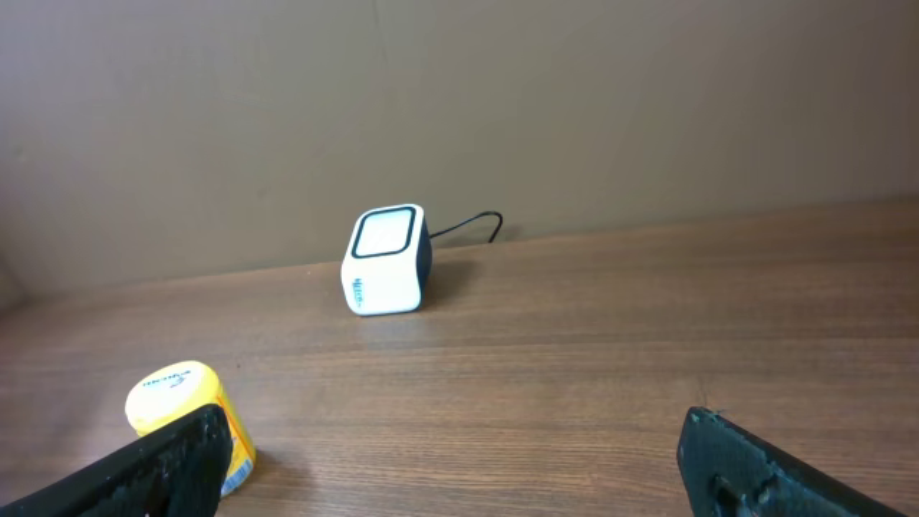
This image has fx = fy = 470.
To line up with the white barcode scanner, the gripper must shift left.
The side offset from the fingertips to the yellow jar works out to 0.19 meters left.
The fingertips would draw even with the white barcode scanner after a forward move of 0.40 meters.
